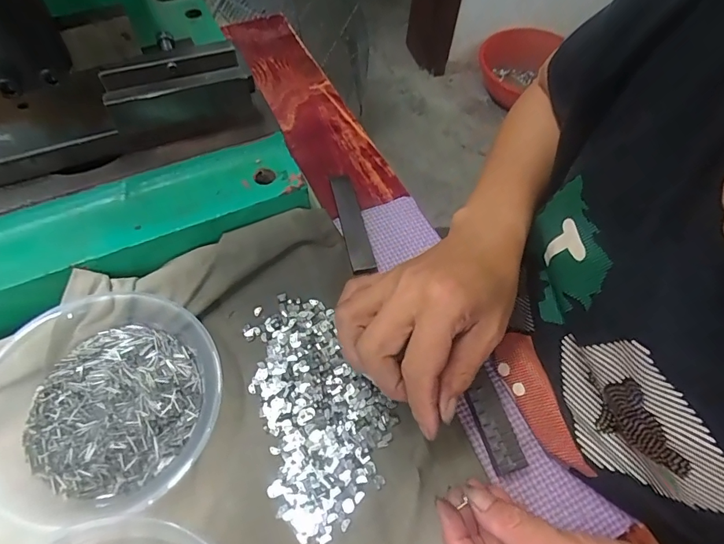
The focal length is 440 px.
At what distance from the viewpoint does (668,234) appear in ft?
0.658

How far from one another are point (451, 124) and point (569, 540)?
4.573 feet

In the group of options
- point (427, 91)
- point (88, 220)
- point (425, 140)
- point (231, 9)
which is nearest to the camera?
point (88, 220)

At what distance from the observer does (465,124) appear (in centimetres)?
143.8

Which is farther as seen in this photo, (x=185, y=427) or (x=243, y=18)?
(x=243, y=18)

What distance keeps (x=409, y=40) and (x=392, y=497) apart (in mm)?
1545

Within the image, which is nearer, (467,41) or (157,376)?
(157,376)

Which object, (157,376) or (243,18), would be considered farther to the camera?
(243,18)

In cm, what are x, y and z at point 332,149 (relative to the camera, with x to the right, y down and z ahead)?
(-2.7, -11.1, 40.3)

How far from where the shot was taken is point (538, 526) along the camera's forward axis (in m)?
0.213

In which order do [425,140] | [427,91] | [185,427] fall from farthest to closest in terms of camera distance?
[427,91]
[425,140]
[185,427]

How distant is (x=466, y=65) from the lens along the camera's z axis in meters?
1.544

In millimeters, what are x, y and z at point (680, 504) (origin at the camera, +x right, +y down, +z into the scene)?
(156, 114, 217)

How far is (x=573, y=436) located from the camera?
0.253 meters

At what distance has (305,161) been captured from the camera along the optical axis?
0.392 m

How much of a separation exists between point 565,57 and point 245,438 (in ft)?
1.148

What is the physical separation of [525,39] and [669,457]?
5.379 feet

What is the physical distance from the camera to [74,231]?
11.09 inches

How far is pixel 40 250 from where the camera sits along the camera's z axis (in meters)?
0.273

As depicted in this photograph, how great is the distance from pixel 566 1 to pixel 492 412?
164.4 cm

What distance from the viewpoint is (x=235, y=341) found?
0.966ft

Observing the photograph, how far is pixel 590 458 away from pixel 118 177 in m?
0.335

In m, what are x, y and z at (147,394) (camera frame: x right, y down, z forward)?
(-0.123, 0.070, 0.254)
